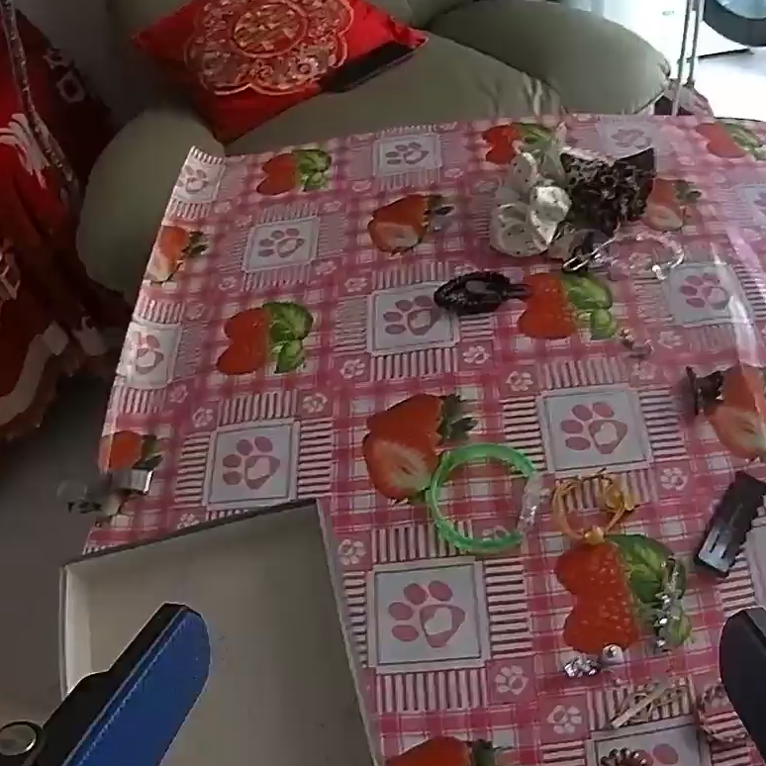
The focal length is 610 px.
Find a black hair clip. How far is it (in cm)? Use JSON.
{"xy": [479, 291], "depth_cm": 50.0}
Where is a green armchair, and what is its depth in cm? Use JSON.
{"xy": [550, 54], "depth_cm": 86.5}
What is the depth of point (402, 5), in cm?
106.4
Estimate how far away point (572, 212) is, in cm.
54.0
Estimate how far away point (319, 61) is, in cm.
91.0
